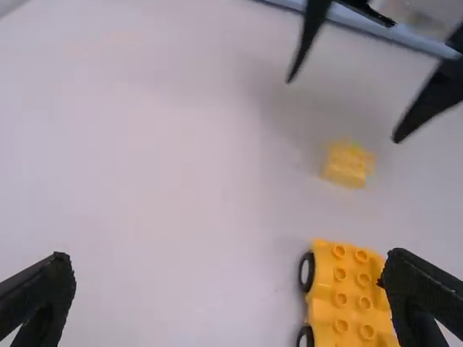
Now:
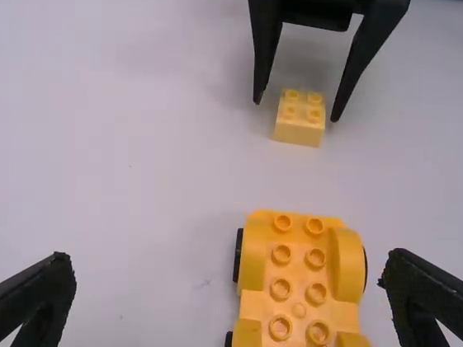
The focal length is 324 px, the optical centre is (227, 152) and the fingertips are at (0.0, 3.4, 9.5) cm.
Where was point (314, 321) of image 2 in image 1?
[363, 323]
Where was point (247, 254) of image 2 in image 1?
[318, 272]
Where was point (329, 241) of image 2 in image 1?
[371, 267]
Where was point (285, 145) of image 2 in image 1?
[334, 187]
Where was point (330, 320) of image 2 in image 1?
[374, 323]
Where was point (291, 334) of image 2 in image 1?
[348, 331]
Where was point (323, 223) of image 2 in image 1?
[367, 254]
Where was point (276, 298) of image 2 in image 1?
[337, 306]
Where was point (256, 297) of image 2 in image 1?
[323, 304]
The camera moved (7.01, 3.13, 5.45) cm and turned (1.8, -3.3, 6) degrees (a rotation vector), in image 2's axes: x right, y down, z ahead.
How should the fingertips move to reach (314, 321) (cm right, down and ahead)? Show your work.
In image 1: (363, 323)
Lens distortion: small
Corrected for the turn = (363, 323) rotated by (-1.8, 3.3, -6) degrees = (407, 324)
Shift in x = 407 − 314 = 93 px
Pixels from centre = 407 − 227 = 180 px
Depth = (focal length × move right − pixels from centre × move ahead) ÷ shift = (324 × 7.01 − 180 × 5.45) ÷ 93 = (2271.24 − 981) ÷ 93 = 1290.24 ÷ 93 = 13.9 cm
Right of the camera ≈ 3.8 cm
Down from the camera ≈ 7.4 cm
From the fingertips = (right, down, depth) − fingertips = (3.8, 7.4, 13.9) − (0.0, 3.4, 9.5) = (3.8, 4.0, 4.4) cm
Would the fingertips close on that exact spot? no
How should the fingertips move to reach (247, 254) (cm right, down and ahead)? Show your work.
In image 1: (318, 272)
Lens distortion: small
Corrected for the turn = (318, 272) rotated by (-1.8, 3.3, -6) degrees = (353, 275)
Shift in x = 353 − 247 = 106 px
Pixels from centre = 353 − 227 = 126 px
Depth = (focal length × move right − pixels from centre × move ahead) ÷ shift = (324 × 7.01 − 126 × 5.45) ÷ 106 = (2271.24 − 686.7) ÷ 106 = 1584.54 ÷ 106 = 14.9 cm
Right of the camera = (x − centre x) × depth ÷ focal length = (247 − 227) × 14.9 ÷ 324 = 0.9 cm
Down from the camera = (y − centre y) × depth ÷ focal length = (254 − 152) × 14.9 ÷ 324 = 4.7 cm
From the fingertips = (right, down, depth) − fingertips = (0.9, 4.7, 14.9) − (0.0, 3.4, 9.5) = (0.9, 1.3, 5.4) cm
Would the fingertips close on that exact spot? no
